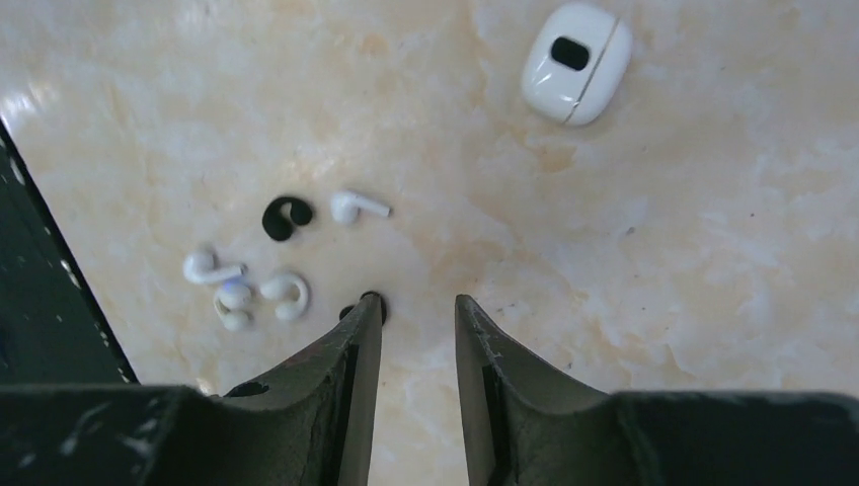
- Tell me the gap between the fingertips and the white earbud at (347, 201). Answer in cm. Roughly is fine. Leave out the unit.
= 10
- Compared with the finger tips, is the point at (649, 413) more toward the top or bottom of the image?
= bottom
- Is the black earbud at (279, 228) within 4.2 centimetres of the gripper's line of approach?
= no
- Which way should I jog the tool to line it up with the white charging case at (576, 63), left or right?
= right
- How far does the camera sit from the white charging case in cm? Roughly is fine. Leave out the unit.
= 20
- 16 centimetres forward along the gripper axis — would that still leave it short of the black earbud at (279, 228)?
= no
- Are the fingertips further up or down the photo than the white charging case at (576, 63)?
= down
